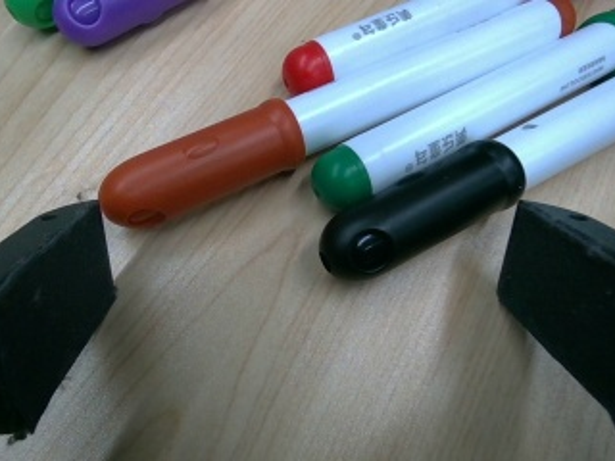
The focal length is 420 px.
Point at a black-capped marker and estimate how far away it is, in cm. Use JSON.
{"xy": [425, 206], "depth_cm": 8.6}
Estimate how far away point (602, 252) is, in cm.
6.4
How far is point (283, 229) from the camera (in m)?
0.10
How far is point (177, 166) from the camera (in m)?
0.09
